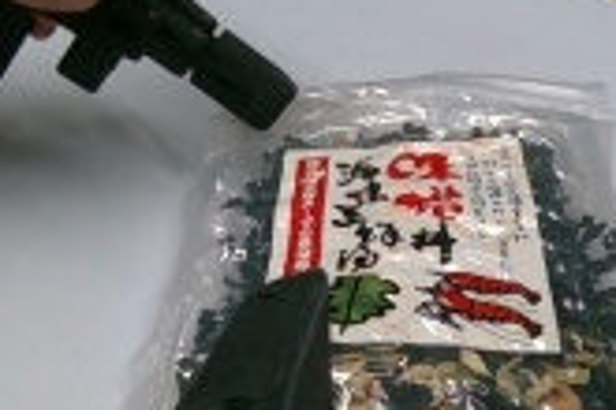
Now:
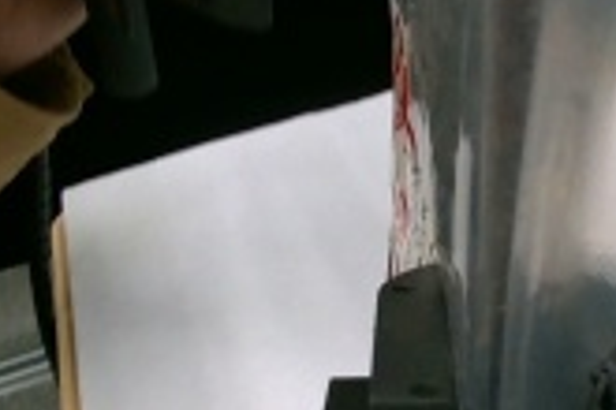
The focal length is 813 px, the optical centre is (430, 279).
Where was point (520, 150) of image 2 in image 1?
moved
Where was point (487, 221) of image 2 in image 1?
moved
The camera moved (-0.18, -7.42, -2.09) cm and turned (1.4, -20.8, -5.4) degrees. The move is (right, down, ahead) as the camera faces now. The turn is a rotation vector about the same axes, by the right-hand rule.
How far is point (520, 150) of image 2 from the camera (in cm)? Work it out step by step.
Match in image 1: it moved, so can't triangulate
Estimated depth ≈ 7.0 cm
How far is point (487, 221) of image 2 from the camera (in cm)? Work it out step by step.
Match in image 1: it moved, so can't triangulate
Estimated depth ≈ 7.5 cm
